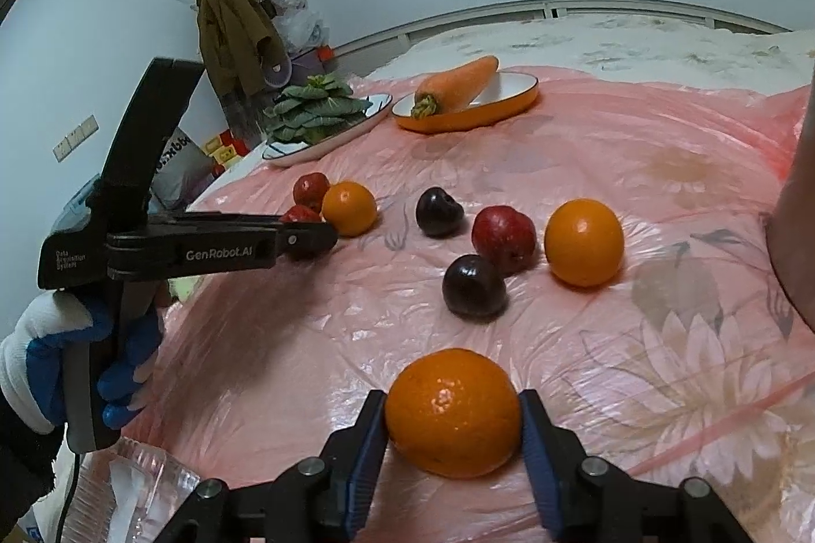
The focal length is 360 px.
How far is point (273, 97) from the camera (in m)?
1.528
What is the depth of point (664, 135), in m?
0.223
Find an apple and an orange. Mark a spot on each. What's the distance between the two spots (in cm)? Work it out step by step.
Apple: at (502, 232), depth ≈ 16.4 cm
Orange: at (451, 404), depth ≈ 9.6 cm
Gap in the image plane ≈ 6.6 cm
Depth gap = 16.4 − 9.6 = 6.8 cm
Total distance = √(gap in the image plane² + depth gap²) = √(6.6² + 6.8²) = 9.5 cm
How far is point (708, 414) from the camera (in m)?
0.096
